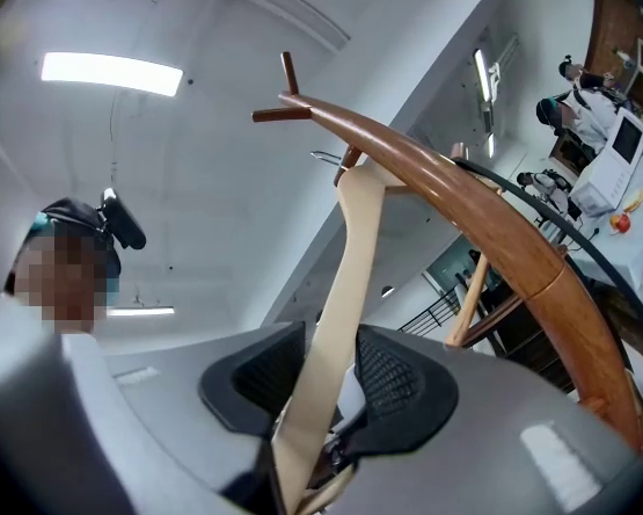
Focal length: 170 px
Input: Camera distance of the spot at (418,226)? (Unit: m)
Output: 4.43 metres
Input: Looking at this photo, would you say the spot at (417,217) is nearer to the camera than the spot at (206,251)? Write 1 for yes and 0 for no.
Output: 0
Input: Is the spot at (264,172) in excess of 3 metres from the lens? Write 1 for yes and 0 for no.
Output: 0
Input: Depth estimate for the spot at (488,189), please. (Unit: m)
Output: 0.07 metres
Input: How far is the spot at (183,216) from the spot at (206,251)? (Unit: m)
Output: 0.79 metres
